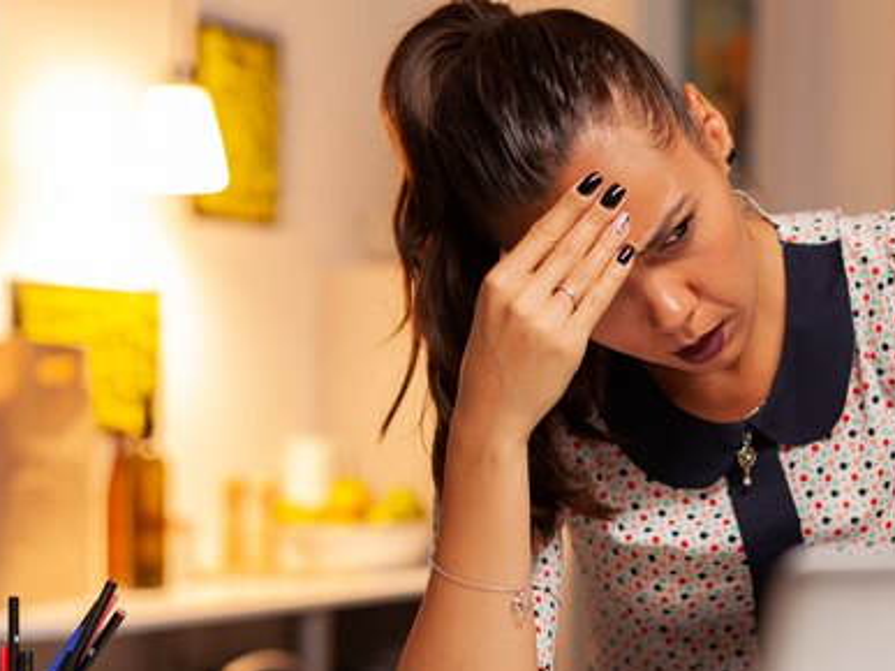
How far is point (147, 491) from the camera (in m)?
2.891
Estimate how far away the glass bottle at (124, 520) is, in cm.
287.3
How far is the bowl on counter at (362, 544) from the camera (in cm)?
323.8
